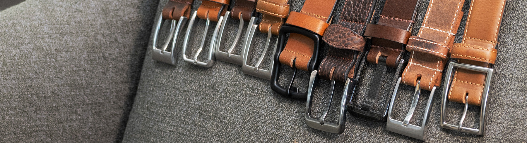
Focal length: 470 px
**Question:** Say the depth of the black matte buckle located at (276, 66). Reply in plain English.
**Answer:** Roughly 467 mm.

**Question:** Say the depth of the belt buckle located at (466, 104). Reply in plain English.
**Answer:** Roughly 387 mm.

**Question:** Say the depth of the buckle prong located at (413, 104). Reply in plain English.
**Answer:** Roughly 405 mm.

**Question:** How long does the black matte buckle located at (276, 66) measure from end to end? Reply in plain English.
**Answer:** Around 68 mm long.

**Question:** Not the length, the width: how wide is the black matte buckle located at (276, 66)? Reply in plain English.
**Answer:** roughly 43 mm

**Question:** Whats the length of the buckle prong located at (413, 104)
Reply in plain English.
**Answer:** 41 mm or so.

